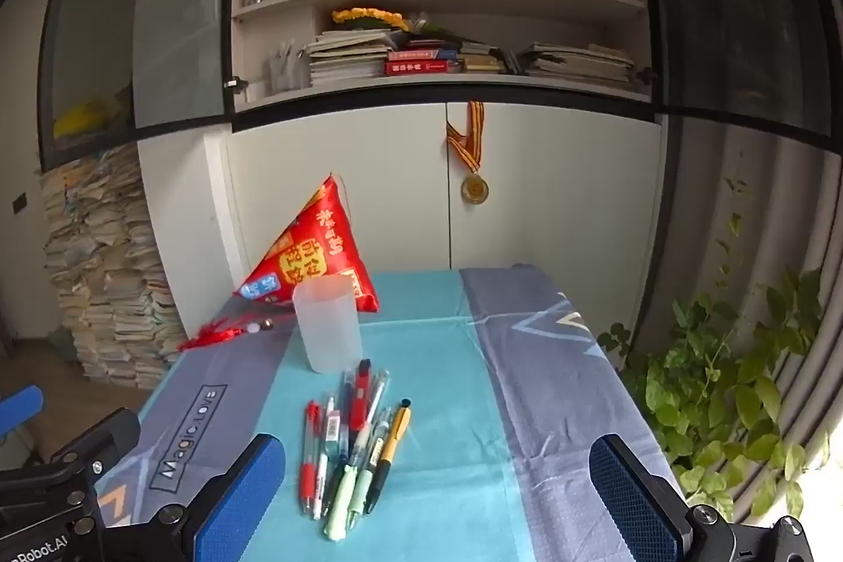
Prompt: If a person described the frosted cup as being to the left of the leafy plant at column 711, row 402 here, did they make an error?
Response: No.

Prompt: Horizontally speaking, is the leafy plant between the frosted cup and the left edge of the image?
Response: No.

